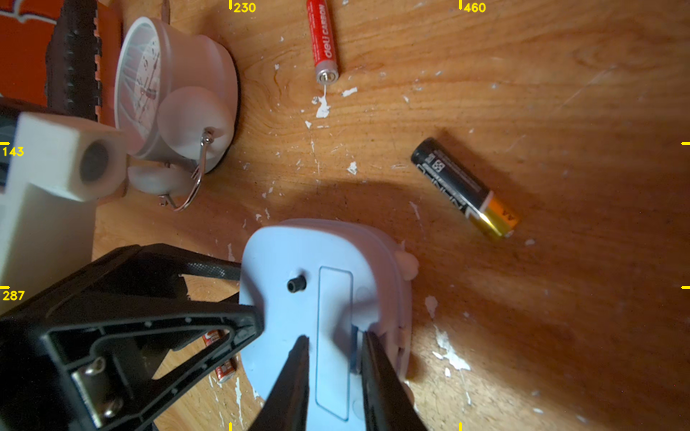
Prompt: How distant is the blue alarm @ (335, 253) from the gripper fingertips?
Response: Distance is 3.4 cm.

